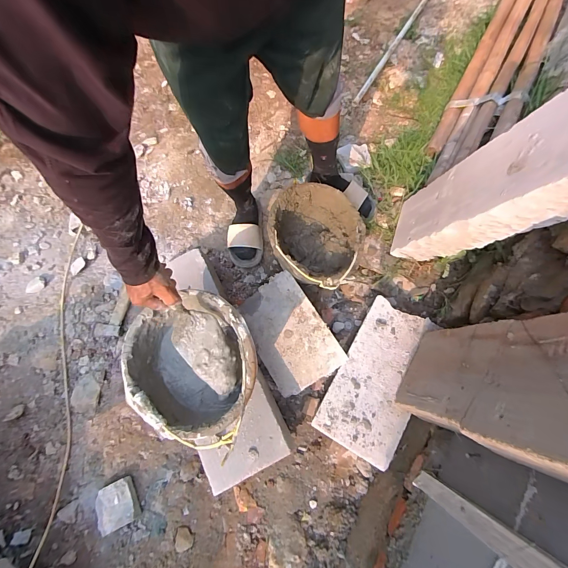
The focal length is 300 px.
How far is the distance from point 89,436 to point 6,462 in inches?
8.67

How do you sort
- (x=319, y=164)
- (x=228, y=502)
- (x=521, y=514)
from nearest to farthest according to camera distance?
(x=521, y=514)
(x=228, y=502)
(x=319, y=164)

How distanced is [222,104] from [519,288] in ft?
2.214

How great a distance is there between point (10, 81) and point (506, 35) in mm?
1709

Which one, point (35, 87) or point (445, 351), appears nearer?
point (35, 87)

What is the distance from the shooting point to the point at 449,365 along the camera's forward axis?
1.958 feet

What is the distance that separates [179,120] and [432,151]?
958mm

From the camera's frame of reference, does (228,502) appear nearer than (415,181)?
Yes

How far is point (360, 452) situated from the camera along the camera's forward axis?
0.714m

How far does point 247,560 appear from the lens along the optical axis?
742 mm

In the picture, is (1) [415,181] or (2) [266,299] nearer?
(2) [266,299]

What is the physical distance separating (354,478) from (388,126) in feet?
4.013

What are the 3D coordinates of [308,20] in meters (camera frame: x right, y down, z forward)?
(0.042, -0.465, 0.532)

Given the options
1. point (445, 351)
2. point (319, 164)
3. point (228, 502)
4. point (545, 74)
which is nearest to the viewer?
point (445, 351)

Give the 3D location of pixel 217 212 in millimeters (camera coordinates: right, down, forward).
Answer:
(-230, -247, 1046)

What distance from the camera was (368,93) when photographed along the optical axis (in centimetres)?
125.5

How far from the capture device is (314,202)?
35.80 inches

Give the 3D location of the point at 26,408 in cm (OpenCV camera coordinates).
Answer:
(-71.8, 34.7, 84.3)

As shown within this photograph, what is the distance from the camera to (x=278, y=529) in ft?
2.452

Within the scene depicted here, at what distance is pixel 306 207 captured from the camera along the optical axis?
91.4cm

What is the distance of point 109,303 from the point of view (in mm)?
925

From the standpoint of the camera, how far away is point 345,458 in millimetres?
791

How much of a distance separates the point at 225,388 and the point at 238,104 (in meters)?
0.533
